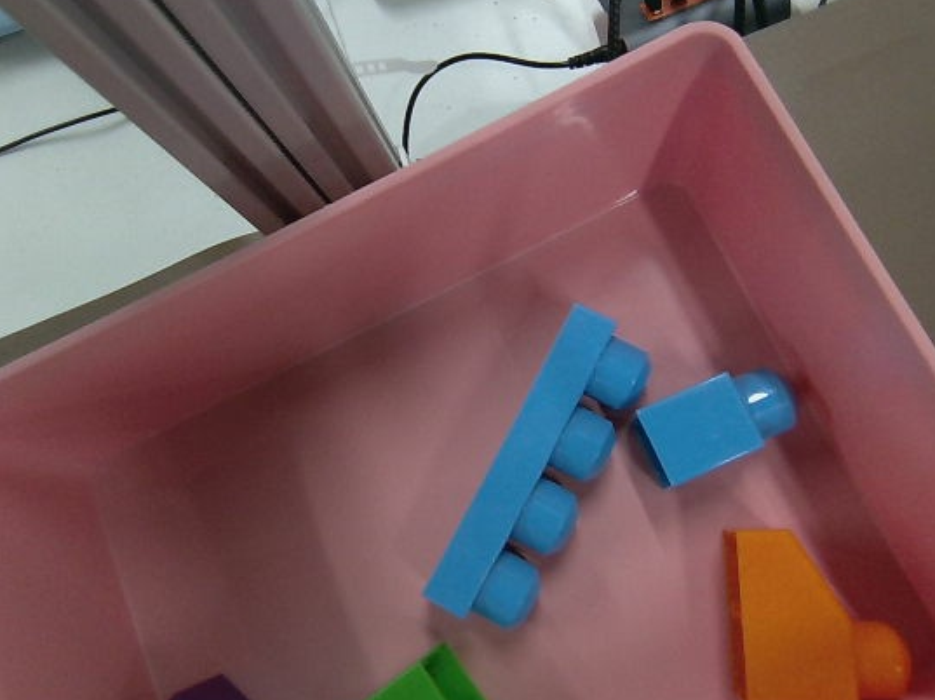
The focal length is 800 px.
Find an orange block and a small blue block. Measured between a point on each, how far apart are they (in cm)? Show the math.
Orange block: at (803, 659), depth ≈ 28.1 cm
Small blue block: at (519, 505), depth ≈ 30.9 cm
Gap in the image plane ≈ 10.9 cm
Depth gap = 30.9 - 28.1 = 2.8 cm
Straight-line distance = √(gap in the image plane² + depth gap²) = √(10.9² + 2.8²) = 11.3 cm
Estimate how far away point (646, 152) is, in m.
0.324
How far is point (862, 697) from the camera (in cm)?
28.2
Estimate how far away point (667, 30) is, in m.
0.453
